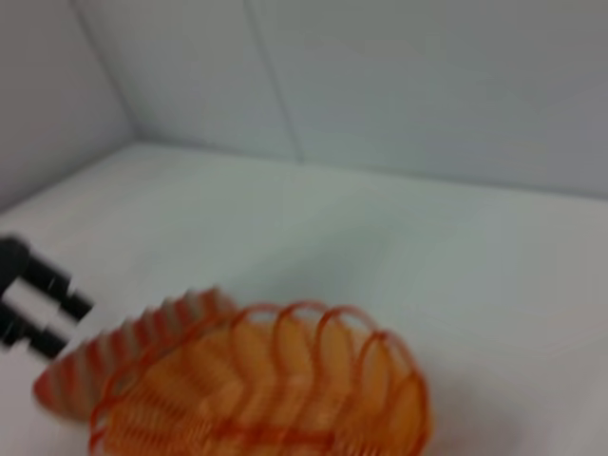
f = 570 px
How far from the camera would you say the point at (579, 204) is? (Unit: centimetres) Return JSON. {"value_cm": 44.4}
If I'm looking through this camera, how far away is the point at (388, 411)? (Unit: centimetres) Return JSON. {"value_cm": 30.5}
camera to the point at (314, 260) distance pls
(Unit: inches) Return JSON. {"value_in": 19.2}
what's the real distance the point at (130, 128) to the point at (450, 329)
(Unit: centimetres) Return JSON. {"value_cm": 74.9}
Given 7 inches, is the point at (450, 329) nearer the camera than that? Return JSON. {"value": false}
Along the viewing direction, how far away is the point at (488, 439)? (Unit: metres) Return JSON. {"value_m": 0.296}
